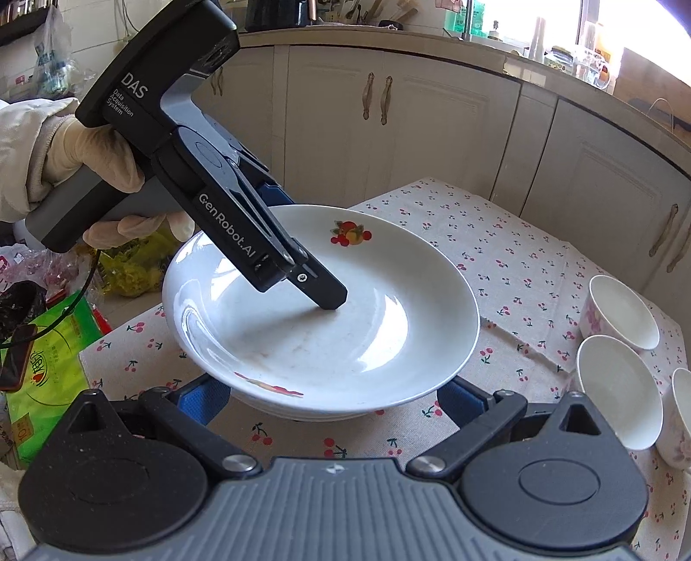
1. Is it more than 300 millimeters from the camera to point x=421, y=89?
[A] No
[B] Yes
B
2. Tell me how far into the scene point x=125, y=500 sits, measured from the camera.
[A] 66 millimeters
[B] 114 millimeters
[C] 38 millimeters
C
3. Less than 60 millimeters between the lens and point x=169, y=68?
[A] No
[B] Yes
A
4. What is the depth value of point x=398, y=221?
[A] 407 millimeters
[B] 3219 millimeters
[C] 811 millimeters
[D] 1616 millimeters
A
